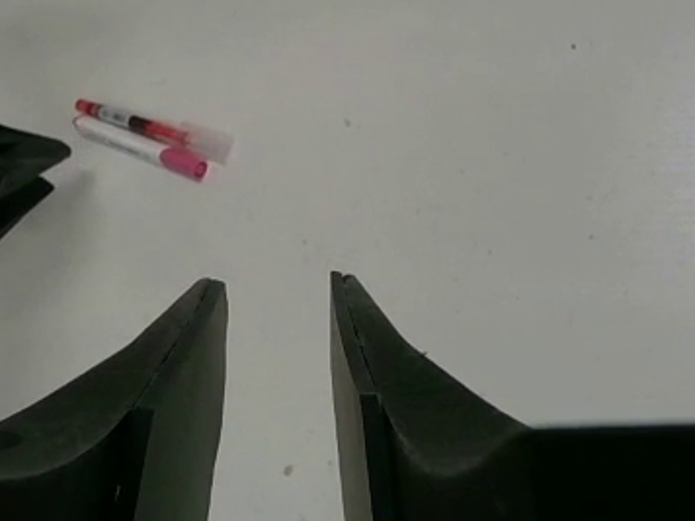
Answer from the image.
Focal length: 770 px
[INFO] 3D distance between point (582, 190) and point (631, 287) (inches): 1.8
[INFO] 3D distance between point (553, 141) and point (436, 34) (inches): 3.4
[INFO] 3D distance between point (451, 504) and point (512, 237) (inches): 12.5
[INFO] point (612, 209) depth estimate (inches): 13.2
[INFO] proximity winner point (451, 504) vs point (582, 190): point (451, 504)
